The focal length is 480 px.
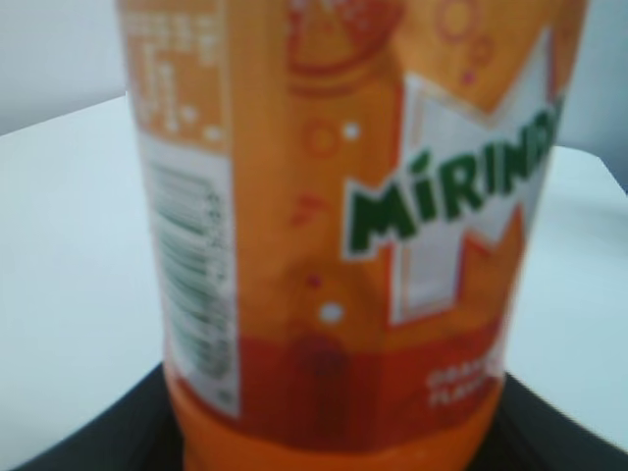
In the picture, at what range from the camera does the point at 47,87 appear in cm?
49.9

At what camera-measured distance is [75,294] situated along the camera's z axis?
0.846 feet

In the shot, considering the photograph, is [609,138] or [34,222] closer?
[34,222]

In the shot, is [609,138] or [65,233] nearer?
[65,233]

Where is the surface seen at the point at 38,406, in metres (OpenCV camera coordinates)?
(-0.114, 0.076, 0.200)

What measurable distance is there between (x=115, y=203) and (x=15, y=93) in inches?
9.19

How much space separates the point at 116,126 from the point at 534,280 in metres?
0.37

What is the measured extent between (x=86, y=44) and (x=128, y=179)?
0.24 metres

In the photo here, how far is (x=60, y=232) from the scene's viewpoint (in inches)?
11.80

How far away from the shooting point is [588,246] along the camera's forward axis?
0.32 m

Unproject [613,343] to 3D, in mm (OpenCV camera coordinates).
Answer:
(145, 60, 238)

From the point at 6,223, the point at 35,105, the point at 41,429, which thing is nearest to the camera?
the point at 41,429

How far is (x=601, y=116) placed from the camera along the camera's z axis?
0.51 m

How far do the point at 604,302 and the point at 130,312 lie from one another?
0.26 m

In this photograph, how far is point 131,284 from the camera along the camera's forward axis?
0.898ft

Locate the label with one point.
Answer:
(392,196)

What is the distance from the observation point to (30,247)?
0.925 feet

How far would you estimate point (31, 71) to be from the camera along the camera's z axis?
48.1cm
